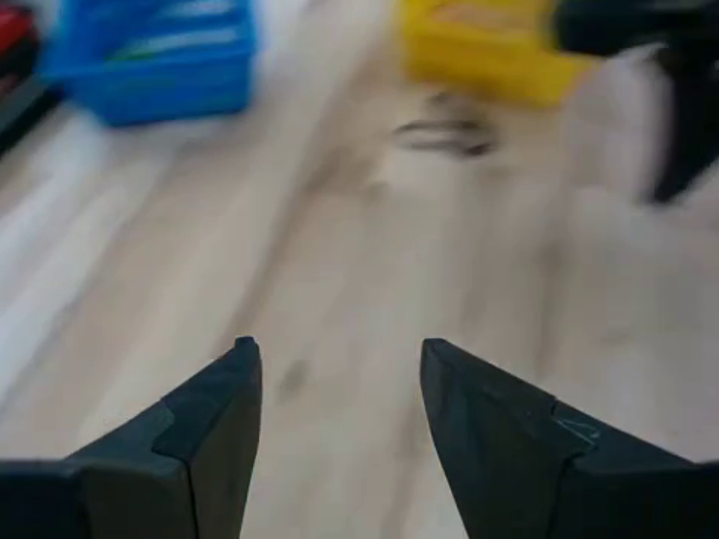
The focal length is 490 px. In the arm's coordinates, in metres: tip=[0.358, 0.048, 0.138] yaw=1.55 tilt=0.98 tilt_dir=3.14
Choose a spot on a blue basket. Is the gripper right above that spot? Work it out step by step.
Blue basket: pixel (180, 77)
Spot straight below the gripper: (332, 497)
Error right in the picture: about -0.099 m
Error up in the picture: about 0.270 m
Picture right, in the arm's axes = (cos(yaw), sin(yaw)) = (cos(1.55), sin(1.55)) = (0.021, 1.000)
Picture up, in the arm's axes = (-sin(yaw), cos(yaw)) = (-1.000, 0.021)
Move = error right * picture right + error up * picture up = -0.099 * (0.021, 1.000) + 0.270 * (-1.000, 0.021) = (-0.272, -0.093) m
Goal = tip + move = (0.358, 0.048) + (-0.272, -0.093) = (0.086, -0.045) m
Distance to move = sqrt((-0.272)^2 + (-0.093)^2) = 0.287 m
Lined up (within 0.02 m)? 0.287 >= 0.02, so no
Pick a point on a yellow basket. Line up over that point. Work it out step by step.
Yellow basket: pixel (477, 42)
Spot straight below the gripper: (332, 497)
Error right in the picture: about 0.117 m
Error up in the picture: about 0.293 m
Picture right, in the arm's axes = (cos(yaw), sin(yaw)) = (cos(1.55), sin(1.55)) = (0.021, 1.000)
Picture up, in the arm's axes = (-sin(yaw), cos(yaw)) = (-1.000, 0.021)
Move = error right * picture right + error up * picture up = 0.117 * (0.021, 1.000) + 0.293 * (-1.000, 0.021) = (-0.291, 0.123) m
Goal = tip + move = (0.358, 0.048) + (-0.291, 0.123) = (0.067, 0.171) m
Distance to move = sqrt((-0.291)^2 + 0.123^2) = 0.316 m
Lined up before moving (within 0.02 m)? 0.316 >= 0.02, so no
